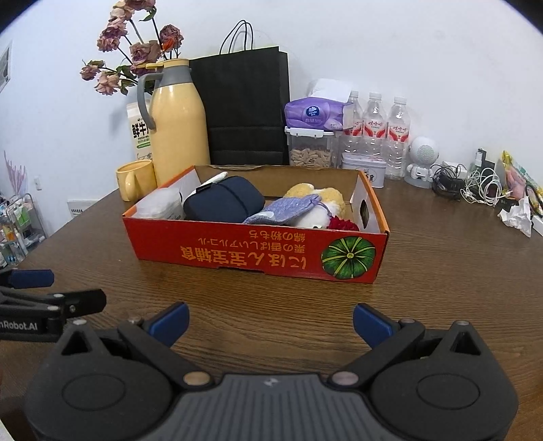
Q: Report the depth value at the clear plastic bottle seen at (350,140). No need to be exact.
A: 59 cm
